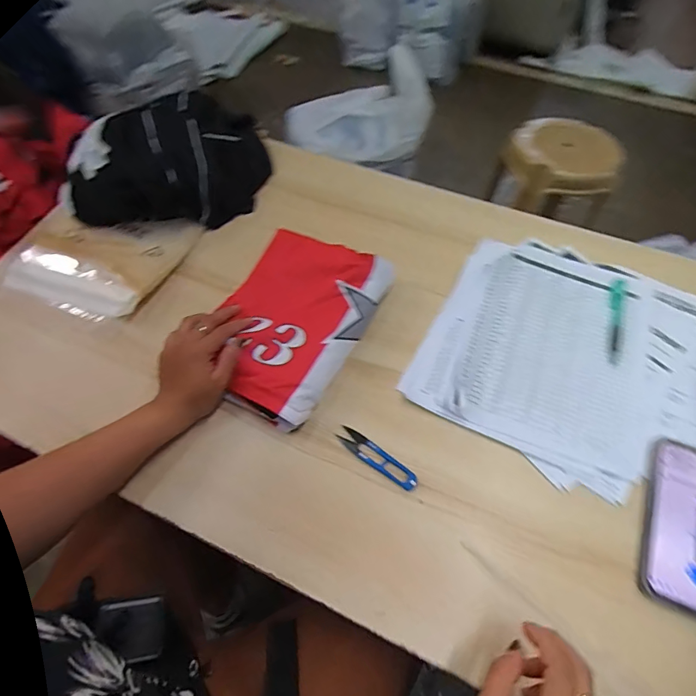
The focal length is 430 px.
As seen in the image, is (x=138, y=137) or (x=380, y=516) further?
(x=138, y=137)

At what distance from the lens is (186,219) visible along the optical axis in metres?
0.660

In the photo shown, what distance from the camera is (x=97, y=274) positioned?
0.616m

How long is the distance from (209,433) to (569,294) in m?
0.492

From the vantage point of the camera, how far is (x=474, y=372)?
522 mm

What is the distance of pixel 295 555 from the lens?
434 millimetres

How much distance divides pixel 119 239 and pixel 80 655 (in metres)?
0.546

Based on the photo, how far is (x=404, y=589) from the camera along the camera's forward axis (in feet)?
1.377

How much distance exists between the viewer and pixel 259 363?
0.500 meters

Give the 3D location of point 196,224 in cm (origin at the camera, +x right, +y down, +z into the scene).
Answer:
(-23.0, -18.7, 65.7)

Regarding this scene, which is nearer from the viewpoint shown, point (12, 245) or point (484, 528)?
point (484, 528)

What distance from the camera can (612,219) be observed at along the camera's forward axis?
5.620ft

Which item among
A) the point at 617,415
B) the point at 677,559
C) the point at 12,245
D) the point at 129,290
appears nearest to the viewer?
the point at 677,559

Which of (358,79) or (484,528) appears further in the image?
(358,79)

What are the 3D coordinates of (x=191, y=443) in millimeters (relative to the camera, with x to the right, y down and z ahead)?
(-181, 111, 501)

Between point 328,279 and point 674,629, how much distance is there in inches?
19.27

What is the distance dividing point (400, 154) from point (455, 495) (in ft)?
5.127

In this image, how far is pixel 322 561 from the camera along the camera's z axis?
0.431m

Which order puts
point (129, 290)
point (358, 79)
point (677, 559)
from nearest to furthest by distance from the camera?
point (677, 559), point (129, 290), point (358, 79)

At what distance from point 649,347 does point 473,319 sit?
0.215m

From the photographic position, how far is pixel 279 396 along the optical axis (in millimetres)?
477

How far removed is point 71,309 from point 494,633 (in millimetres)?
643

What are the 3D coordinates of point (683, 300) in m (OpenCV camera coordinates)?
(0.443, -0.063, 0.573)
